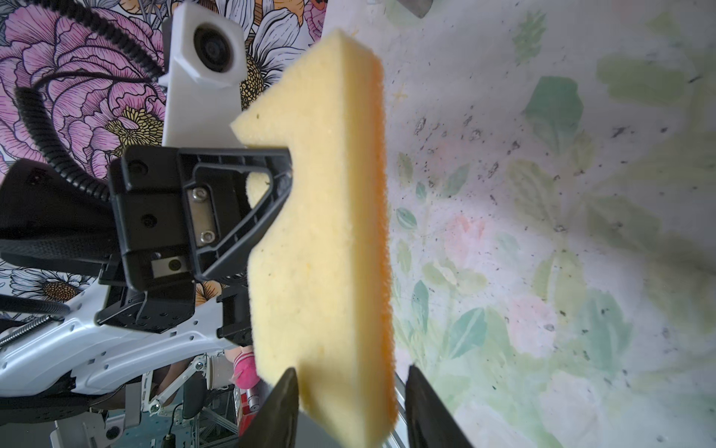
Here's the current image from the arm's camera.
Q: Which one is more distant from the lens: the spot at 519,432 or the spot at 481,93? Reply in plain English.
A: The spot at 481,93 is further.
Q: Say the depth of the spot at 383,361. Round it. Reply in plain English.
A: Around 8 centimeters.
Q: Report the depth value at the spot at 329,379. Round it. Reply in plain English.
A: Roughly 8 centimeters from the viewpoint.
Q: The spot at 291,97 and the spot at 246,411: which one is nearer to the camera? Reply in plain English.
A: The closer one is the spot at 291,97.
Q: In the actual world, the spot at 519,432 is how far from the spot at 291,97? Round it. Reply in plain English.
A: It comes to 24 centimeters.
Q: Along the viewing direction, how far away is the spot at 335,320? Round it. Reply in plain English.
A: Estimated at 8 centimeters.
